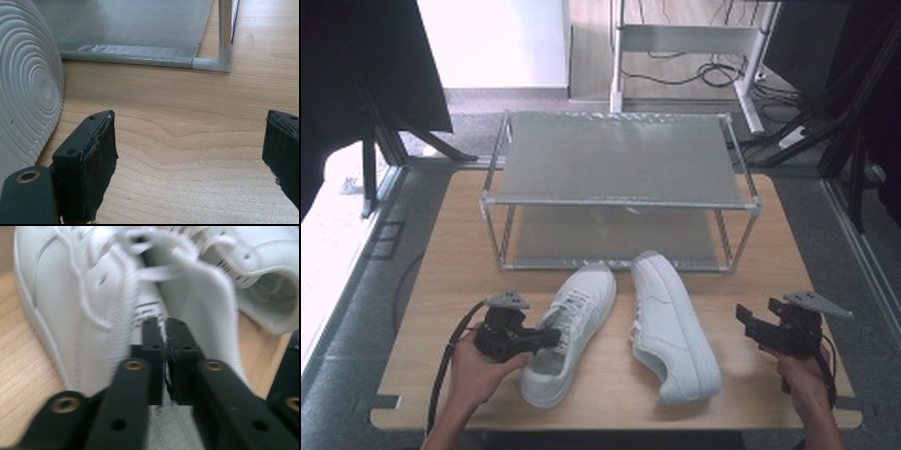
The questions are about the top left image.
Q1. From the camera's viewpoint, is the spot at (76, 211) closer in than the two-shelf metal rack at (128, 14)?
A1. Yes

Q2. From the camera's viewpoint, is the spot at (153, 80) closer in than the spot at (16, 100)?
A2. No

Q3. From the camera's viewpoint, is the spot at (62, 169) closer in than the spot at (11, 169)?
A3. Yes

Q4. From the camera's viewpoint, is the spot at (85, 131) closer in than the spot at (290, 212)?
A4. Yes

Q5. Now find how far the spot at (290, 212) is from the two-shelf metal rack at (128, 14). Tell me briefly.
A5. I get 28.7 centimeters.

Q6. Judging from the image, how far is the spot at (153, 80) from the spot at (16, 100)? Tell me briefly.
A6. Close to 11.6 centimeters.

